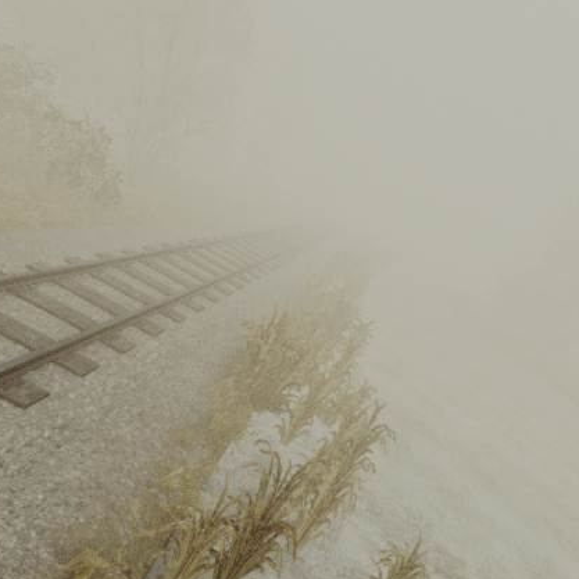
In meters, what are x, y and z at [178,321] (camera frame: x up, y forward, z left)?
(-0.68, 9.00, 2.13)

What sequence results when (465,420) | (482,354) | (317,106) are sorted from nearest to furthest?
(465,420) → (482,354) → (317,106)

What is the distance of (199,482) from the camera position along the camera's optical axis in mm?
6174

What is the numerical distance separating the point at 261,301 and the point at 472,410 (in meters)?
9.55

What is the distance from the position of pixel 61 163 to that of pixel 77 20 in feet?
52.9

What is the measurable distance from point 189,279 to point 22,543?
8107 millimetres

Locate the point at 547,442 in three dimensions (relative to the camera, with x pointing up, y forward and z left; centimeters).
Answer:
(-651, 1728, -1104)

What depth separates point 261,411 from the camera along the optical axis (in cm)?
875

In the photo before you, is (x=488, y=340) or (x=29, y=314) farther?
(x=488, y=340)

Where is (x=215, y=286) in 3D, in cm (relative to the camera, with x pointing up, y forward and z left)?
(1, 1192, 185)

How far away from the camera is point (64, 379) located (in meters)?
5.96

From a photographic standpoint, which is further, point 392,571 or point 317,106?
point 317,106

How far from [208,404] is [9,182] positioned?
9532mm

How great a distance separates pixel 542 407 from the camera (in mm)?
22652

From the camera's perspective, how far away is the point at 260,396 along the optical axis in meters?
8.76

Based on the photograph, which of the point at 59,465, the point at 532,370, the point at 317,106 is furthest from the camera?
the point at 317,106

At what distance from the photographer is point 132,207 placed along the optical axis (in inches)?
614

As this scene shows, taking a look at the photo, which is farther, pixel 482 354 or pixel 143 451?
pixel 482 354

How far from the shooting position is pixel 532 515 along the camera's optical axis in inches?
410
